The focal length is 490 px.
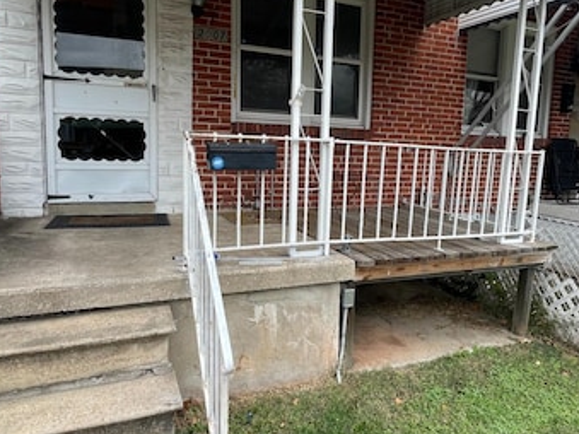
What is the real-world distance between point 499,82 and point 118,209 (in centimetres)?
517

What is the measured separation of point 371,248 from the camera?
3.57 metres

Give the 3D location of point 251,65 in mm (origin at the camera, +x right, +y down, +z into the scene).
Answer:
(-374, -1560, 4992)

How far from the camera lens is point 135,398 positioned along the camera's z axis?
2.23m

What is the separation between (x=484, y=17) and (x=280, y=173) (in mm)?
3066

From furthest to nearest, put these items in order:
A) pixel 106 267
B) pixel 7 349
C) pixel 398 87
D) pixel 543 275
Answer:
pixel 398 87 > pixel 543 275 > pixel 106 267 > pixel 7 349

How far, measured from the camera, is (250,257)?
3.21m

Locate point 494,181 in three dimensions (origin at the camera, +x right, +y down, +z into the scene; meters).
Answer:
(2.65, -0.45, 6.11)

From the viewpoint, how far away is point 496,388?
3.20 m

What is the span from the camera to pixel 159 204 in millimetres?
4700

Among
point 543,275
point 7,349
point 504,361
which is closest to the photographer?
point 7,349

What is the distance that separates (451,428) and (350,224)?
197 centimetres

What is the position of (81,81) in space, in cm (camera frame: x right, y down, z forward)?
(-182, -120, 433)

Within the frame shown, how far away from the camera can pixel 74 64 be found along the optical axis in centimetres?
433

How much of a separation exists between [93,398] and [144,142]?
2855mm

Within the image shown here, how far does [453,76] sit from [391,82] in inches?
36.0

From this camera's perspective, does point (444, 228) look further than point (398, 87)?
No

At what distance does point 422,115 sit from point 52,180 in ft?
13.3

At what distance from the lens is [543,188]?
6756mm

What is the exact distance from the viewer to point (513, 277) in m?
4.94

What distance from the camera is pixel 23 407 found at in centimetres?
216

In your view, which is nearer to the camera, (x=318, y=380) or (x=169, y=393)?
(x=169, y=393)

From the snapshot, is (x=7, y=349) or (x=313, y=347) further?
(x=313, y=347)
